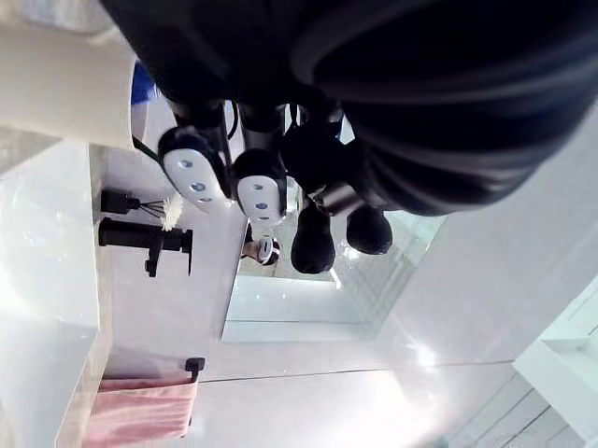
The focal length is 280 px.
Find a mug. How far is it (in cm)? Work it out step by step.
Position in the image: (58, 83)
Edge pixels: (56, 137), (74, 33)
Apparent span = √((74 − 56)² + (137 − 33)²) = 106 px
Real span ≈ 7.8 cm
Distance from the camera = focal length × real span ÷ apparent span = 280 × 7.8 ÷ 106 = 20.6 cm
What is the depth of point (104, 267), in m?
0.641
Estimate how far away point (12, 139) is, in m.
0.269
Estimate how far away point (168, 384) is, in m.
0.923
